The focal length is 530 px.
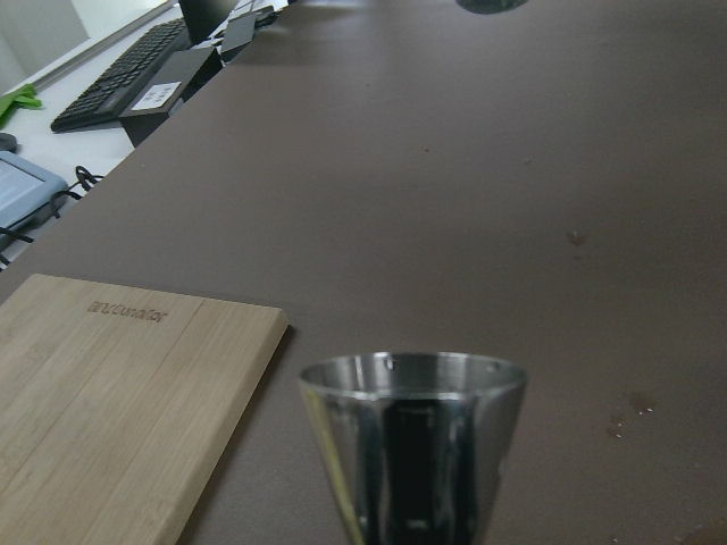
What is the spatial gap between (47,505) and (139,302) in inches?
5.90

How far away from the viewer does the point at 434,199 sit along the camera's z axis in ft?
1.468

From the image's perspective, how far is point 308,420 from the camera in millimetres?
318

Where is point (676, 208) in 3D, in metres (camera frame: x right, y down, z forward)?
(0.231, -0.050, 0.390)

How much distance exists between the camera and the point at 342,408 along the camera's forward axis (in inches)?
3.30

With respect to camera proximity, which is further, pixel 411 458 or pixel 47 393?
pixel 47 393

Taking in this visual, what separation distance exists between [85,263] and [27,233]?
0.949ft

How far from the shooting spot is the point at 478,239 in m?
0.404

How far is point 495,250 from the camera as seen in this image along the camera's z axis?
392mm

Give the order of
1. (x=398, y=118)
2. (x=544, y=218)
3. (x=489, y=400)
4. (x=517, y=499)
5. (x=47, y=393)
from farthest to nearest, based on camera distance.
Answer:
1. (x=398, y=118)
2. (x=544, y=218)
3. (x=47, y=393)
4. (x=517, y=499)
5. (x=489, y=400)

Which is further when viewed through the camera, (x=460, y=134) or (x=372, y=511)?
(x=460, y=134)

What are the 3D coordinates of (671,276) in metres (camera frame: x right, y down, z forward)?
(0.202, 0.001, 0.347)

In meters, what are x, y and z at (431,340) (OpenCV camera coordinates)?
(0.044, 0.042, 0.344)

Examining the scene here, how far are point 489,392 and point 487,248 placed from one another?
0.257 meters

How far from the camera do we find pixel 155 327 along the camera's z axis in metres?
0.372

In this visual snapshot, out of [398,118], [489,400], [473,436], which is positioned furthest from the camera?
[398,118]

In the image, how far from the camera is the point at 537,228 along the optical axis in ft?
1.312

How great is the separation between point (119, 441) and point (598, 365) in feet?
0.933

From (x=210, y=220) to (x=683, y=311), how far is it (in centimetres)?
37.9

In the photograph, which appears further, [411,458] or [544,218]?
[544,218]

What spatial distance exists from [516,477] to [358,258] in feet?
0.658

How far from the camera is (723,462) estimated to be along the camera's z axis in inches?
10.25

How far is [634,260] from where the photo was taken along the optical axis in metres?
0.362
